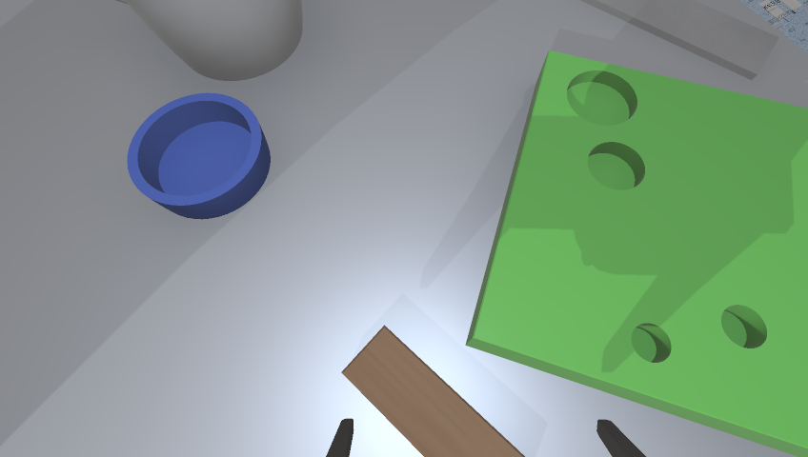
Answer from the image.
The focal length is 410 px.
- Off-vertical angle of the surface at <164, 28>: 7°
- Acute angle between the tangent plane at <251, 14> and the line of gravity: 6°
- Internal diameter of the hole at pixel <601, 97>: 0.031m
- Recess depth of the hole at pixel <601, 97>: 0.008m
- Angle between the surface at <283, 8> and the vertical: 8°
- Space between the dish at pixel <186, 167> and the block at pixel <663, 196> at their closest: 0.111m
